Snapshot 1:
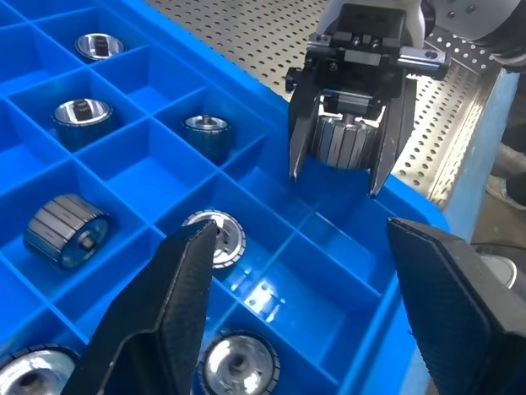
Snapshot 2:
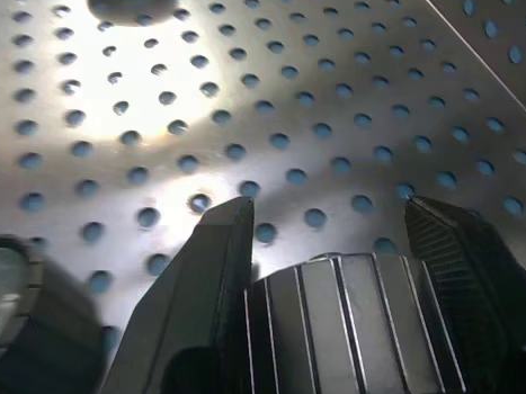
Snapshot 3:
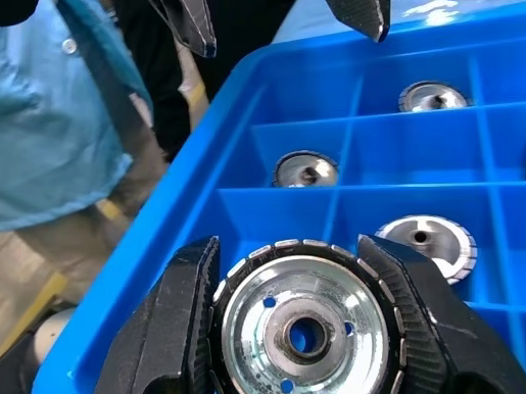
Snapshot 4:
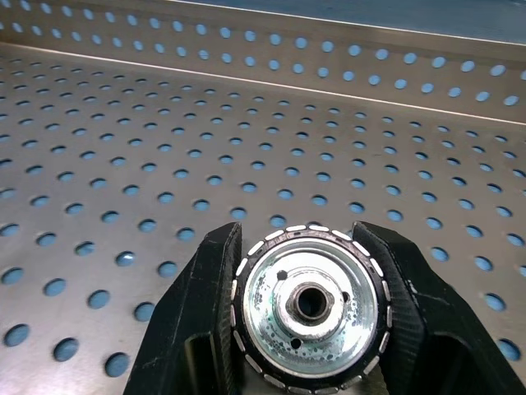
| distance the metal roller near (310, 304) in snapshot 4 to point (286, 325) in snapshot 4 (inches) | 0.3 |
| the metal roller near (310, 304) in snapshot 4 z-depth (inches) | 3.3 |
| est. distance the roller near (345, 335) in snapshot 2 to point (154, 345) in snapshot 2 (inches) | 1.2 |
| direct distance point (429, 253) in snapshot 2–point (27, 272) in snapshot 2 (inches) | 3.1 |
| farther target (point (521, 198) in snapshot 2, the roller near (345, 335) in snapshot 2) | point (521, 198) in snapshot 2 |
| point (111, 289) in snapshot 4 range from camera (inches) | 4.6 |
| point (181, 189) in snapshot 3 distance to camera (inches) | 6.5 |
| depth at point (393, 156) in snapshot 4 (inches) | 6.9 |
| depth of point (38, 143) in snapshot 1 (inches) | 7.3 |
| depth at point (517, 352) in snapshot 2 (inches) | 2.4 |
